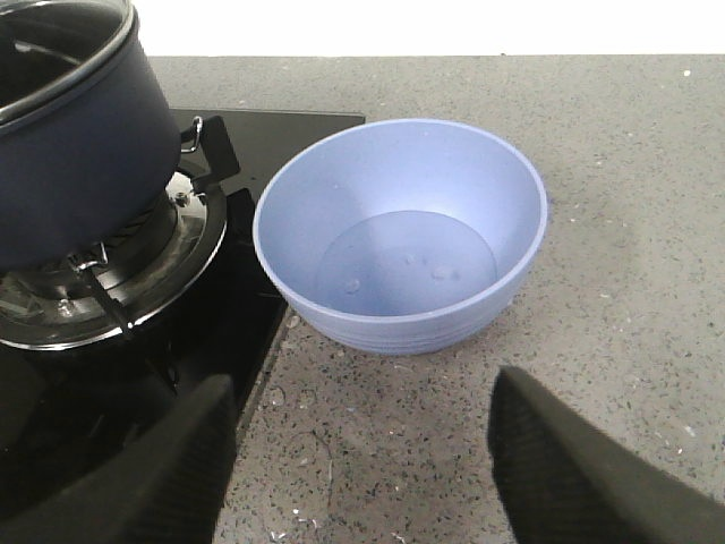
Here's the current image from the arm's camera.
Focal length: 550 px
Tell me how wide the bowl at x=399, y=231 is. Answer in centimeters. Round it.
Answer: Maybe 14 centimeters.
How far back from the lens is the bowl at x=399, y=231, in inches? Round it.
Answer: Looks like 14 inches.
